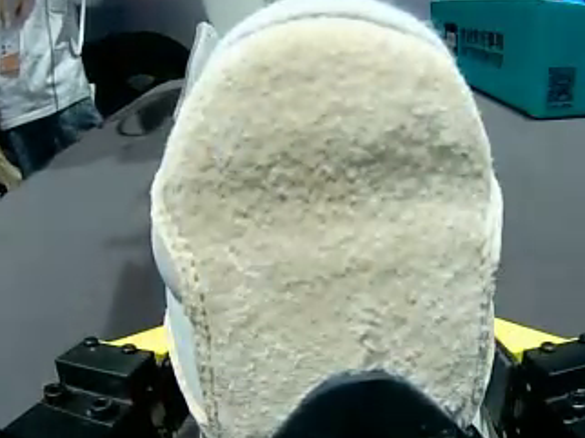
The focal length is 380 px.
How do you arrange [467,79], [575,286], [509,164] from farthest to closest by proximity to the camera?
[467,79] → [509,164] → [575,286]

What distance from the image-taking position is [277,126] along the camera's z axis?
60mm

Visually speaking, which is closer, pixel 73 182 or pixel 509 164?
pixel 509 164

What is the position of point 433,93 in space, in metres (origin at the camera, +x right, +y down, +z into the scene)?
(0.023, -0.021, 0.059)

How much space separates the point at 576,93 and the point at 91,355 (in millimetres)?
487

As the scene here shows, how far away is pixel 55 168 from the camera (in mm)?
418

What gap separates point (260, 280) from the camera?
6.3 cm

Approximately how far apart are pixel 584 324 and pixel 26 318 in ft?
0.928

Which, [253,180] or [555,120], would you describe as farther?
[555,120]

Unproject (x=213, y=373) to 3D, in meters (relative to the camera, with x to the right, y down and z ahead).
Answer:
(-0.015, 0.028, 0.065)

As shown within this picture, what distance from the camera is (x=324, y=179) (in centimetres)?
6.1

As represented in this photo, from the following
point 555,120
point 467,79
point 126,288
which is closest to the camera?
point 126,288

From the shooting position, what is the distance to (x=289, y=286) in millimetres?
63

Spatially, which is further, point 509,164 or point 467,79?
point 467,79

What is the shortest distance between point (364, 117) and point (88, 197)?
33.1 cm

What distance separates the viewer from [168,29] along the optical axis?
2.294 m

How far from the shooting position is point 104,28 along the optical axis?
2.257 meters

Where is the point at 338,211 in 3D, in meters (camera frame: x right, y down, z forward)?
(0.007, -0.001, 0.062)

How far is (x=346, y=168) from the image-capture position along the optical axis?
0.199 feet

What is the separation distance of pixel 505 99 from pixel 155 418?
1.612 feet

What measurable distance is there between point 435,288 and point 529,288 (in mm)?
129

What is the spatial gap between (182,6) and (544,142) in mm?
2550

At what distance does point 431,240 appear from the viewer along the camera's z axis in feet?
0.203
